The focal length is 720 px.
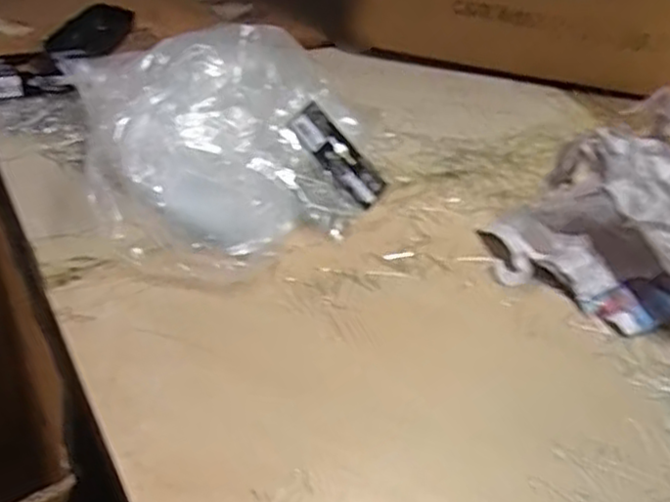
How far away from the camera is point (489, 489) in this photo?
0.436m

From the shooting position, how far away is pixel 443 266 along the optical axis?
57.3 centimetres

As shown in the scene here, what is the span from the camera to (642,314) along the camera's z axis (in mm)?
557

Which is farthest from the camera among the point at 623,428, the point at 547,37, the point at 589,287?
the point at 547,37

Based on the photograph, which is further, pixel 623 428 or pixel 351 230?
pixel 351 230

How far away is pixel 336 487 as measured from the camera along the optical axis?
41.5cm

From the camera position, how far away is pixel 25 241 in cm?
51.2

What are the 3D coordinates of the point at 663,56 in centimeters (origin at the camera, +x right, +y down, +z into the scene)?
(34.3, -20.6, 79.9)

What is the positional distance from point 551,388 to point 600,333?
7.4 cm

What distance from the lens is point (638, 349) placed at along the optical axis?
0.541 metres

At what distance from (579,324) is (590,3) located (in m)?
0.367

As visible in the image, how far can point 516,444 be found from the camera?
18.25 inches

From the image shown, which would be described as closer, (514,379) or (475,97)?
(514,379)

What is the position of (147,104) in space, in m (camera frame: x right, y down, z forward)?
(-0.148, -0.115, 0.553)

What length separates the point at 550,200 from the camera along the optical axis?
0.638 meters

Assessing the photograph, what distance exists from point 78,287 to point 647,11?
0.619m

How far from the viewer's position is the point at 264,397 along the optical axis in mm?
451

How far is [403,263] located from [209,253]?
15.0cm

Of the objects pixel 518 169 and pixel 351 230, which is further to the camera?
pixel 518 169

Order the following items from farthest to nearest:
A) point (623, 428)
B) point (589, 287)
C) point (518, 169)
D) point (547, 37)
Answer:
1. point (547, 37)
2. point (518, 169)
3. point (589, 287)
4. point (623, 428)

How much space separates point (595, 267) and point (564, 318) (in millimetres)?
51

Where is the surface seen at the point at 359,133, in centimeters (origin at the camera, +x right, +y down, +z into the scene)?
(2.2, -10.9, 67.0)

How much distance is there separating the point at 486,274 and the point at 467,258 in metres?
0.021
